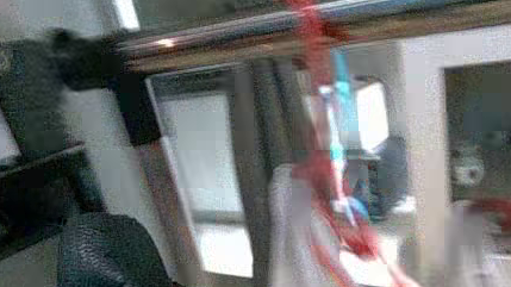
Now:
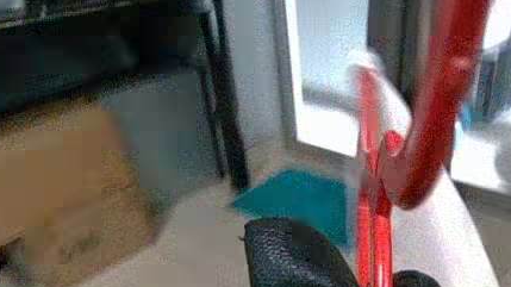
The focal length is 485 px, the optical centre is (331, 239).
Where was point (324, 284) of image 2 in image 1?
on the gripper
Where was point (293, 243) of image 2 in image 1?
on the gripper
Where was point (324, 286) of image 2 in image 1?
on the gripper
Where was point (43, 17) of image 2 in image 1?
out of view
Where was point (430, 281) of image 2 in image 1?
on the gripper
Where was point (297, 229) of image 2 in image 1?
on the gripper
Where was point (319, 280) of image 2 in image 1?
on the gripper
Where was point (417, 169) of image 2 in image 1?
on the gripper
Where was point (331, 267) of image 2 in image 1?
on the gripper
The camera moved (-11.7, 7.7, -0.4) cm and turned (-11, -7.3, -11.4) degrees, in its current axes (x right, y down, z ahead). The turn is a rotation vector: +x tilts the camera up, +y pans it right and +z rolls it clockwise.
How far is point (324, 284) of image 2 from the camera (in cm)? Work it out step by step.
Match in image 1: it moves with the camera, so can't triangulate
Estimated depth ~ 8.3 cm
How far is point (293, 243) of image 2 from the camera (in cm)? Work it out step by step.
Match in image 1: it moves with the camera, so can't triangulate
Estimated depth ~ 9.1 cm
